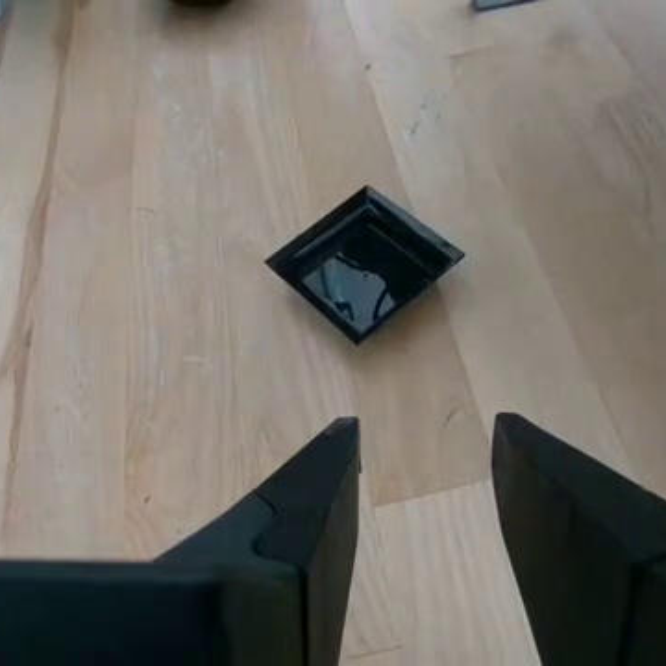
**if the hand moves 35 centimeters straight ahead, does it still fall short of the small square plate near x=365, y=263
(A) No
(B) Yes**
A

